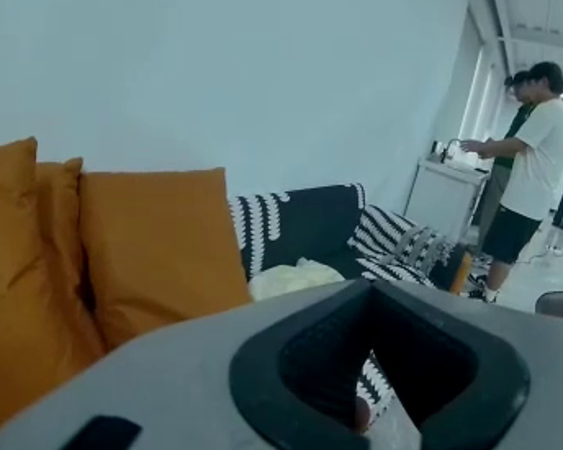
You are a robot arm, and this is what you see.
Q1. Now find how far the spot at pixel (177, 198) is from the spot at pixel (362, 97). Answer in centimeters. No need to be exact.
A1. My estimate is 88 cm.

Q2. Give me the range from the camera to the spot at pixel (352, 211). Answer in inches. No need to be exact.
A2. The camera is 46 in from the spot at pixel (352, 211).

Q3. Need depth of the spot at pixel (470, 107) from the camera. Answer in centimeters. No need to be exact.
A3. Approximately 232 cm.

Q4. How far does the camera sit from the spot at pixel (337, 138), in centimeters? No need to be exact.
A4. It's 101 cm away.

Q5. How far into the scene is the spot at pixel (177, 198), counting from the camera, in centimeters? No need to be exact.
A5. Roughly 62 cm from the viewpoint.

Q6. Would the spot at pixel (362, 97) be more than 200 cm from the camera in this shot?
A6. No.

